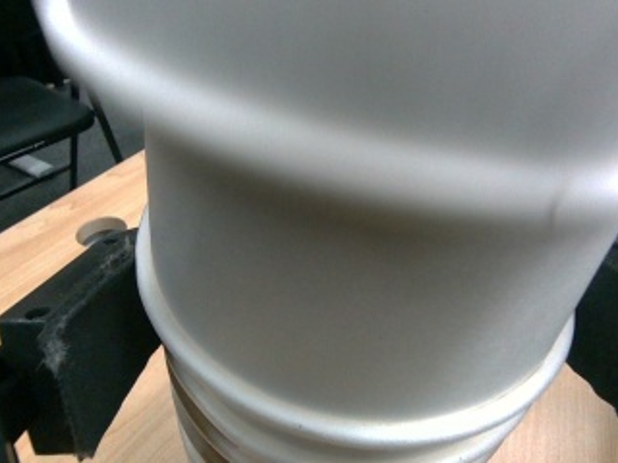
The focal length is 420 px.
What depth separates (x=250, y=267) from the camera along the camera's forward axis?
0.048m

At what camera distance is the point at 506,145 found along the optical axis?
3.7 centimetres

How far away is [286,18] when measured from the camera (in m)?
0.035

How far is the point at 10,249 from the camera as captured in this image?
1.350 ft

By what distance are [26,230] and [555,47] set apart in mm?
512

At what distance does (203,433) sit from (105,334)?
24mm

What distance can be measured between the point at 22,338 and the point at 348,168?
0.056 meters

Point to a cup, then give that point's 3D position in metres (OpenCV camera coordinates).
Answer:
(367, 290), at (0.006, 0.006, 0.045)

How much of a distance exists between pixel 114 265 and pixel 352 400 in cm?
5.0

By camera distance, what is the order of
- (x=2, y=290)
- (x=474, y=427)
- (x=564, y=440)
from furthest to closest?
(x=2, y=290) → (x=564, y=440) → (x=474, y=427)

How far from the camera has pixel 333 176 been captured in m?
0.039

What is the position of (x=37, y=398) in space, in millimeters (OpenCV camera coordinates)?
(-42, 26, 64)

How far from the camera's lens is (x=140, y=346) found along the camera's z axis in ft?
0.272

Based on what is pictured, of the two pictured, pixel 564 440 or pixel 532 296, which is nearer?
pixel 532 296

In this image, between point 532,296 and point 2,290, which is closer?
point 532,296

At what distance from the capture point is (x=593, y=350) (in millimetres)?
78

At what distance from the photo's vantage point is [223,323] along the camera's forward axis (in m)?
0.055

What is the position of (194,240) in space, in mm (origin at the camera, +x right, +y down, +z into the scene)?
(-14, 1, 51)
